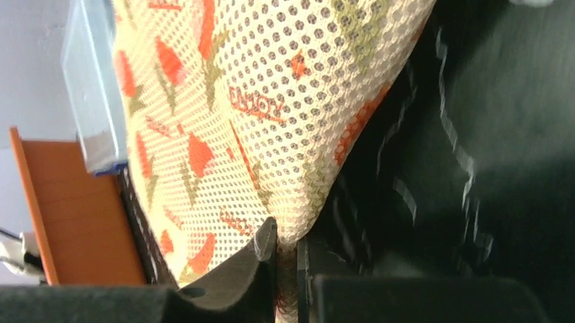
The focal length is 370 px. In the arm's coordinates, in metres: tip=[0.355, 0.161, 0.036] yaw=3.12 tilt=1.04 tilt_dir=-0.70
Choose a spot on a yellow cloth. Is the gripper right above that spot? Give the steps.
Yellow cloth: pixel (261, 59)
Going straight down, the gripper lands at: (329, 213)
Error right in the image: about 0.026 m, ignoring height (the point only appears left of the landing spot because of the viewpoint)
Error up in the image: about 0.064 m
Image right, in the arm's axes = (cos(yaw), sin(yaw)) = (cos(3.12), sin(3.12)) = (-1.000, 0.022)
Image up, in the arm's axes = (-sin(yaw), cos(yaw)) = (-0.022, -1.000)
Move = error right * image right + error up * image up = 0.026 * (-1.000, 0.022) + 0.064 * (-0.022, -1.000) = (-0.027, -0.063) m
New position = tip + move = (0.355, 0.161) + (-0.027, -0.063) = (0.328, 0.098) m
Length of the move = sqrt((-0.027)^2 + (-0.063)^2) = 0.069 m
Lined up (within 0.02 m)? 0.069 >= 0.02, so no
